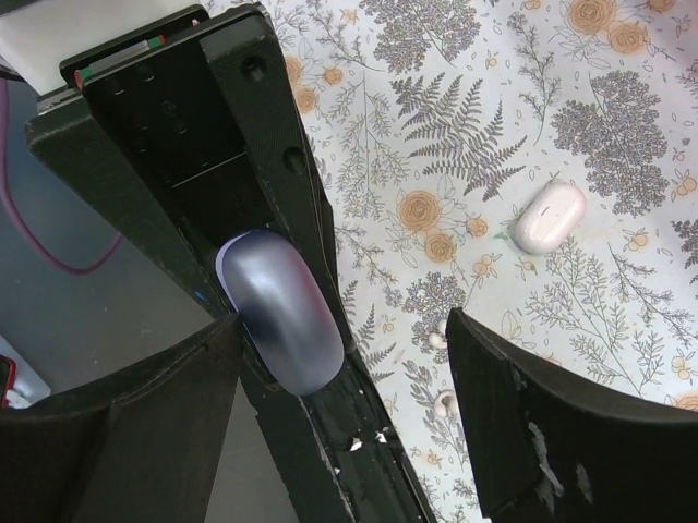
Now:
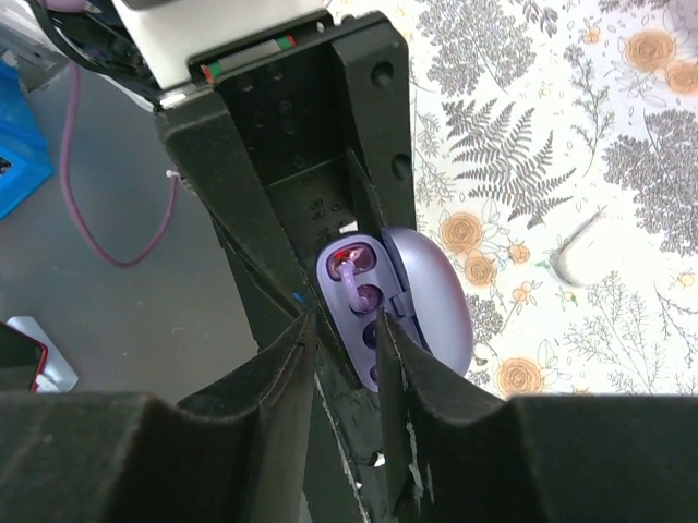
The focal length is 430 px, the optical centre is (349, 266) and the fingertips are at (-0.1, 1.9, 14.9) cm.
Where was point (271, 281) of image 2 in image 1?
[175, 281]
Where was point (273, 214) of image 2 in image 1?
[164, 214]
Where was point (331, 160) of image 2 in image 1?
[236, 156]
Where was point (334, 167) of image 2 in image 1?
[244, 163]
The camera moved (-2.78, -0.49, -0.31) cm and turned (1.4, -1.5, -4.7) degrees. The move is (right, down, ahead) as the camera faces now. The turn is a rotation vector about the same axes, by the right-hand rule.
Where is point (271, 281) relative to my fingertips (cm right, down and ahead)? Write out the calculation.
In image 1: (175, 281)
Lens distortion: small
Without the rotation = (175, 281) rotated by (-1.4, 1.5, 4.7) degrees = (187, 278)
Disparity in x = 187 - 271 = -84 px
Pixels from centre = 187 - 349 = -162 px
Depth = (focal length * move right - pixels from centre * move ahead) / disparity = (430 * (-2.78) - (-162) * (-0.31)) / (-84) = (-1195.4 - 50.22) / (-84) = -1245.62 / (-84) = 14.8 cm
Right of the camera = (x - centre x) * depth / focal length = (271 - 349) * 14.8 / 430 = -2.7 cm
Down from the camera = (y - centre y) * depth / focal length = (281 - 266) * 14.8 / 430 = 0.5 cm
Offset = (right, down, depth) - fingertips = (-2.7, 0.5, 14.8) - (-0.1, 1.9, 14.9) = (-2.6, -1.4, -0.1) cm
Between the fingers? maybe
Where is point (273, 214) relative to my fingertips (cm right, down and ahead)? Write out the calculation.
In image 1: (164, 214)
Lens distortion: small
Without the rotation = (164, 214) rotated by (-1.4, 1.5, 4.7) degrees = (182, 211)
Disparity in x = 182 - 273 = -91 px
Pixels from centre = 182 - 349 = -167 px
Depth = (focal length * move right - pixels from centre * move ahead) / disparity = (430 * (-2.78) - (-167) * (-0.31)) / (-91) = (-1195.4 - 51.77) / (-91) = -1247.17 / (-91) = 13.7 cm
Right of the camera = (x - centre x) * depth / focal length = (273 - 349) * 13.7 / 430 = -2.4 cm
Down from the camera = (y - centre y) * depth / focal length = (214 - 266) * 13.7 / 430 = -1.7 cm
Offset = (right, down, depth) - fingertips = (-2.4, -1.7, 13.7) - (-0.1, 1.9, 14.9) = (-2.3, -3.6, -1.2) cm
Between the fingers? no
